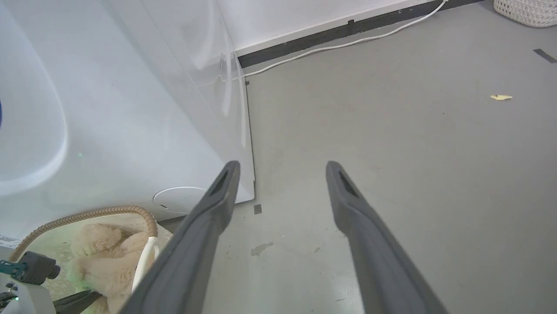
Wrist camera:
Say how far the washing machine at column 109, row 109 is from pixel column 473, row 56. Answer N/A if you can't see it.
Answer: 81.8cm
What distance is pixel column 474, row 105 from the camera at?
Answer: 47.4cm
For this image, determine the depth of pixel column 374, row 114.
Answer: 52.9cm
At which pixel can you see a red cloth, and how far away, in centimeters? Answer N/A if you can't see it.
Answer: N/A
